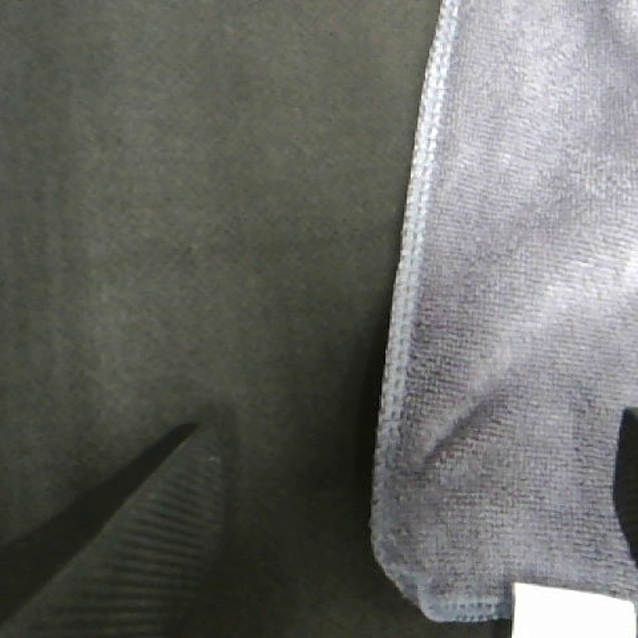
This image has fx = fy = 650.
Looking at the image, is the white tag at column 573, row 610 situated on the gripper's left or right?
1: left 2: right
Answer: 2
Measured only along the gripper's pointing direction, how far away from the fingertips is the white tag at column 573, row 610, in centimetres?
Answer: 1.2 cm.
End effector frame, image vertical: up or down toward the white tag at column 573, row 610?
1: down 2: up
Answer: 1
